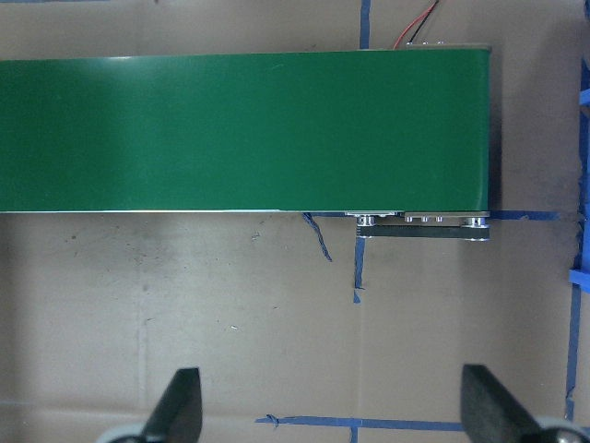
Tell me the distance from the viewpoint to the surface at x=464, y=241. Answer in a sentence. I'd say 0.471 metres.
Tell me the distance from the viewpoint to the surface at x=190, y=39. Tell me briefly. Close to 0.477 metres.
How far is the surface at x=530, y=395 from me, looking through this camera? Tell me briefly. 0.474 metres from the camera.
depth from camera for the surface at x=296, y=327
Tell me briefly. Looks like 0.486 metres.
